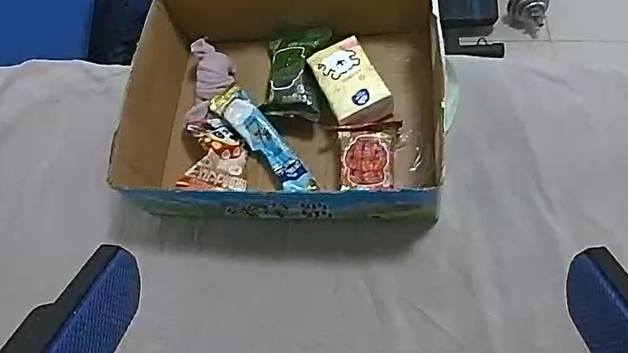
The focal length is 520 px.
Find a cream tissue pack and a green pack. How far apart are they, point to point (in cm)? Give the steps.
Cream tissue pack: at (352, 79), depth ≈ 54.0 cm
Green pack: at (295, 70), depth ≈ 56.4 cm
Offset across the image ≈ 6.3 cm
Depth offset = 56.4 - 54.0 = 2.4 cm
Total distance = √(offset across the image² + depth offset²) = √(6.3² + 2.4²) = 6.7 cm
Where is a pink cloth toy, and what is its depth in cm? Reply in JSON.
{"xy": [211, 70], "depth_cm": 57.8}
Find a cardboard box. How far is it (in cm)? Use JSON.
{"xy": [142, 87], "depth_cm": 53.7}
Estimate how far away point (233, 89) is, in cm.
57.1
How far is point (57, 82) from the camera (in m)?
0.66
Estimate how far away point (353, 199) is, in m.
0.46
